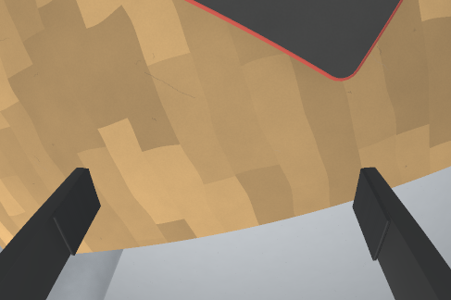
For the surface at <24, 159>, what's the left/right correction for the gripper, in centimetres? left by 13.8
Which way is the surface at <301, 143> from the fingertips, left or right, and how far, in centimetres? right by 3.7
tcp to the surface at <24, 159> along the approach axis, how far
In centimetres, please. 5.6
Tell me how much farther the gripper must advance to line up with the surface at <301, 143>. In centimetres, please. 5.4
